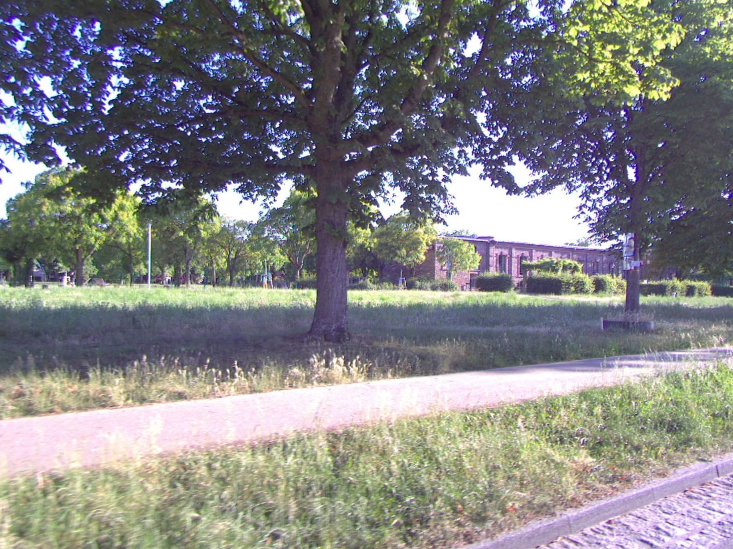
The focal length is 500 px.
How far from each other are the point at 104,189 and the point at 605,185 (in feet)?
43.0

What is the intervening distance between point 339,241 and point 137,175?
4.54 m

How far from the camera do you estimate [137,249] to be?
140 ft

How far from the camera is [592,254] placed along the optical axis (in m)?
80.9

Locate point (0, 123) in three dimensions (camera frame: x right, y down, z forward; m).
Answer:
(-5.92, -2.36, 7.63)

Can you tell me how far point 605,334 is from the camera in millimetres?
10656

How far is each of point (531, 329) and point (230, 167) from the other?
736 centimetres

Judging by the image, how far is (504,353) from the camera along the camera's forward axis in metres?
8.68

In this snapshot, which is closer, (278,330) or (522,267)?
(278,330)

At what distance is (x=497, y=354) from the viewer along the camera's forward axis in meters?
8.51

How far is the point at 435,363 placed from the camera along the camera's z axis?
7.49m

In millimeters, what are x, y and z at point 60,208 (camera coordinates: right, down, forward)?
(-23148, -4790, 35966)

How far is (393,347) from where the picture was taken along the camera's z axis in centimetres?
800

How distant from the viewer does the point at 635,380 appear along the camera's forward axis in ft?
20.5

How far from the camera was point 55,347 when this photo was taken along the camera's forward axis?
629cm

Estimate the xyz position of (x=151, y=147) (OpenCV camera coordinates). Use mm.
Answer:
(-4089, -2322, 9198)

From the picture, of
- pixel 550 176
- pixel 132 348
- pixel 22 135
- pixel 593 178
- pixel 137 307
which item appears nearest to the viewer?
pixel 132 348

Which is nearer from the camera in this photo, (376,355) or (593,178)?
(376,355)

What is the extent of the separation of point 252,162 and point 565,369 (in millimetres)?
5897

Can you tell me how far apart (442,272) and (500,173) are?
43073mm

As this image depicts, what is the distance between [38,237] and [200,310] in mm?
29254

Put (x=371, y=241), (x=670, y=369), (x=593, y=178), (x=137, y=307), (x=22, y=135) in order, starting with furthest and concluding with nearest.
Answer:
(x=371, y=241) > (x=593, y=178) > (x=137, y=307) > (x=22, y=135) > (x=670, y=369)

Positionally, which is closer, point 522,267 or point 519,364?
point 519,364
